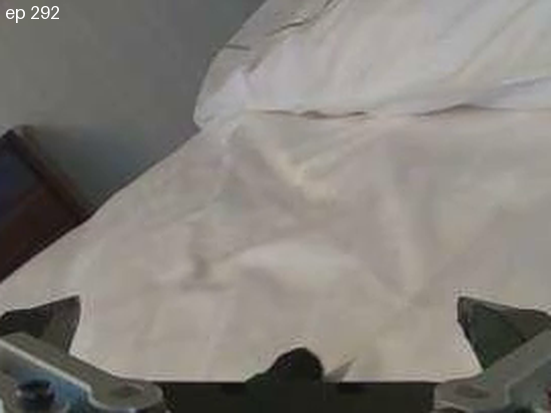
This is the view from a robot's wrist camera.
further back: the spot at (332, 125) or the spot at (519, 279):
the spot at (332, 125)
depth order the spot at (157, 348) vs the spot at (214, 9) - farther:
the spot at (214, 9)
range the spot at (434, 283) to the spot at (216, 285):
10 inches
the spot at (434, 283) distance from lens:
17 inches
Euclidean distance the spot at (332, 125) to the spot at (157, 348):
12 inches
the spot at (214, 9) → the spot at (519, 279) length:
129 inches
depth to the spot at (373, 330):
17 inches
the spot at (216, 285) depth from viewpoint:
25 inches
